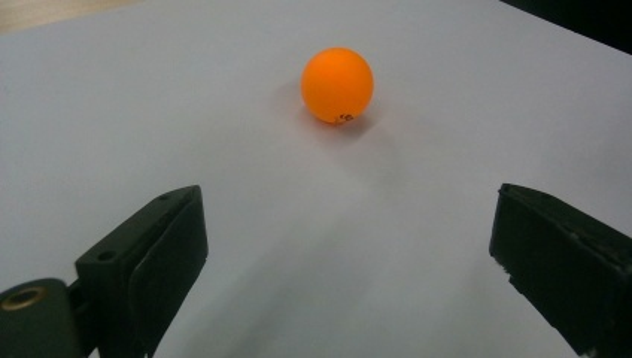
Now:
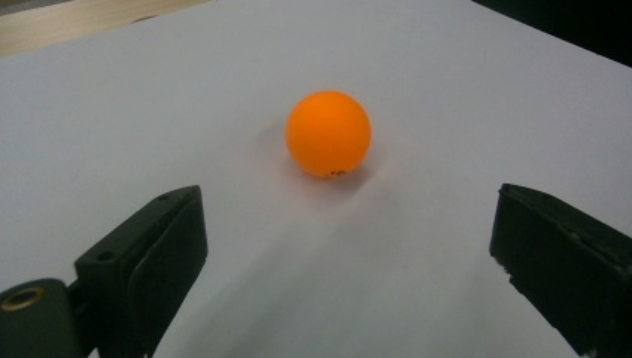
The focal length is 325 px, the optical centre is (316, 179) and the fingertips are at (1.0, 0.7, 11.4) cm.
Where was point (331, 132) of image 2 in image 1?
[341, 80]
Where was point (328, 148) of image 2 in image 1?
[338, 94]
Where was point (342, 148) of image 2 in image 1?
[350, 93]
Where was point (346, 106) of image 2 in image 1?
[353, 60]
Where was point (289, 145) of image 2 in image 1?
[304, 94]
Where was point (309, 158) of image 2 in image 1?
[321, 104]
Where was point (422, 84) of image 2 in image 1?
[419, 53]
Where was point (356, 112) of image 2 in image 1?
[362, 66]
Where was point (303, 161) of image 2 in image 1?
[316, 107]
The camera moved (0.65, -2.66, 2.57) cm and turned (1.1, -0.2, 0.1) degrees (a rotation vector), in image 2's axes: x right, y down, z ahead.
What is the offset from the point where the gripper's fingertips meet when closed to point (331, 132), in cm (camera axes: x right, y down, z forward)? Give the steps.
Match in image 1: (341, 80)
Lens distortion: small
With the camera's turn undone = (341, 80) rotated by (-1.1, 0.2, -0.1) degrees = (342, 87)
Disparity in y = 87 - 132 = -45 px
Pixels from centre = 87 - 179 = -92 px
Depth = (focal length * move down - pixels from centre * move ahead) / disparity = (325 * (-2.66) - (-92) * 2.57) / (-45) = (-864.5 - (-236.44)) / (-45) = -628.06 / (-45) = 14.0 cm
Right of the camera = (x - centre x) * depth / focal length = (331 - 316) * 14.0 / 325 = 0.6 cm
Down from the camera = (y - centre y) * depth / focal length = (132 - 179) * 14.0 / 325 = -2.0 cm
Offset = (right, down, depth) - fingertips = (0.6, -2.0, 14.0) - (1.0, 0.7, 11.4) = (-0.4, -2.7, 2.6) cm
Between the fingers? no
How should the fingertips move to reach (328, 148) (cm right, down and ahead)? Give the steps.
Match in image 1: (338, 94)
Lens distortion: small
With the camera's turn undone = (338, 94) rotated by (-1.1, 0.2, -0.1) degrees = (339, 101)
Disparity in y = 101 - 148 = -47 px
Pixels from centre = 101 - 179 = -78 px
Depth = (focal length * move down - pixels from centre * move ahead) / disparity = (325 * (-2.66) - (-78) * 2.57) / (-47) = (-864.5 - (-200.46)) / (-47) = -664.04 / (-47) = 14.1 cm
Right of the camera = (x - centre x) * depth / focal length = (328 - 316) * 14.1 / 325 = 0.5 cm
Down from the camera = (y - centre y) * depth / focal length = (148 - 179) * 14.1 / 325 = -1.3 cm
Offset = (right, down, depth) - fingertips = (0.5, -1.3, 14.1) - (1.0, 0.7, 11.4) = (-0.5, -2.0, 2.7) cm
Between the fingers? no
